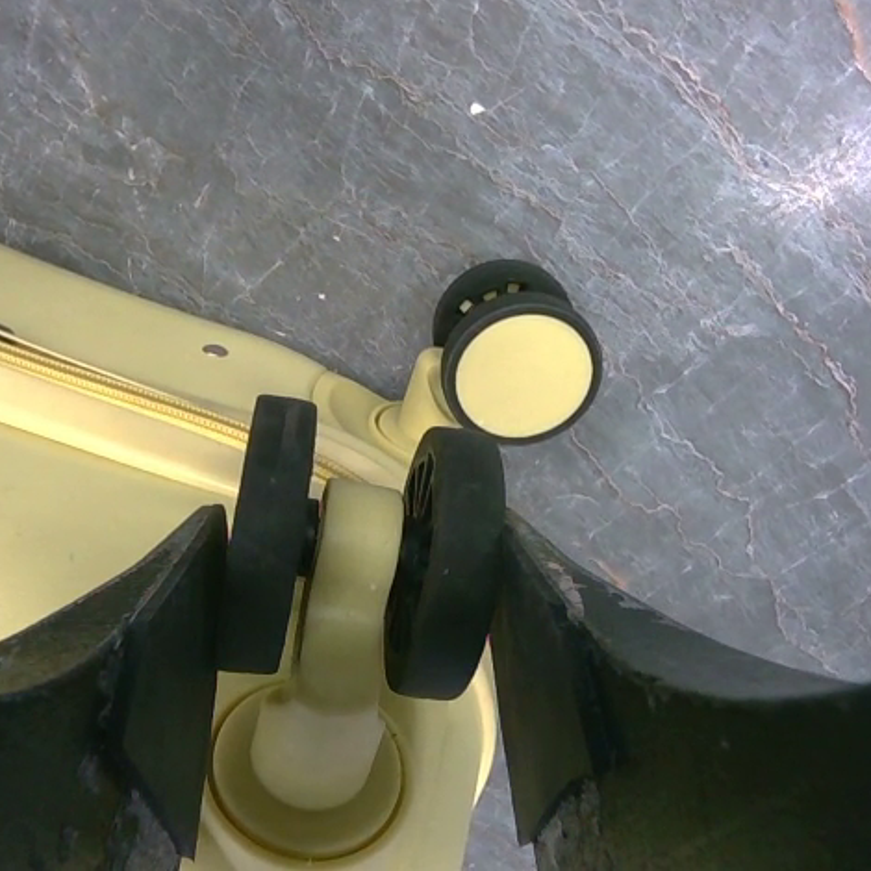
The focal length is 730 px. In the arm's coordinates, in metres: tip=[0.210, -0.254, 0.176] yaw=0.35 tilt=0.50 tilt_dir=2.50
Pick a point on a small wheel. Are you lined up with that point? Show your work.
Small wheel: at (271, 529)
Going straight down, the gripper lands at: (359, 518)
Offset right in the picture ≈ -0.009 m
Offset up in the picture ≈ 0.010 m
Picture right, in the arm's axes = (cos(yaw), sin(yaw)) = (cos(0.35), sin(0.35)) = (0.939, 0.343)
Picture up, in the arm's axes = (-sin(yaw), cos(yaw)) = (-0.343, 0.939)
Move = offset right * picture right + offset up * picture up = -0.009 * (0.939, 0.343) + 0.010 * (-0.343, 0.939) = (-0.012, 0.006) m
New position = tip + move = (0.210, -0.254) + (-0.012, 0.006) = (0.198, -0.248) m
Length of the move = sqrt((-0.012)^2 + 0.006^2) = 0.013 m
Lined up (within 0.02 m)? 0.013 < 0.02, so yes
